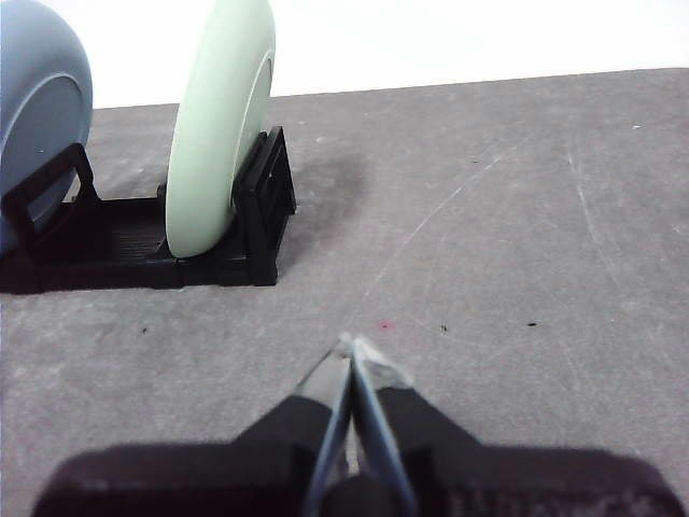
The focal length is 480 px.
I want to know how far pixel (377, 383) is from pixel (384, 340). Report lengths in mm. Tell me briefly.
Just about 199 millimetres.
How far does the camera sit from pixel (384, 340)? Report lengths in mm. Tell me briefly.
Depth: 297 millimetres.
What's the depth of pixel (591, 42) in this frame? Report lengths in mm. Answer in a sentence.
It's about 685 millimetres away.
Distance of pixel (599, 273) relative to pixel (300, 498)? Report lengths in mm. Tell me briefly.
Just about 321 millimetres.
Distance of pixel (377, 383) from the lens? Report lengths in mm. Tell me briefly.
101 millimetres or so.
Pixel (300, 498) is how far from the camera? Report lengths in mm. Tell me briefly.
Estimated at 64 millimetres.
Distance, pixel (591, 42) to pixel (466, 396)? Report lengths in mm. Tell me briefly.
Approximately 632 millimetres.
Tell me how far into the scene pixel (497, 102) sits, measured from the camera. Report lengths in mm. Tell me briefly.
Estimated at 635 millimetres.
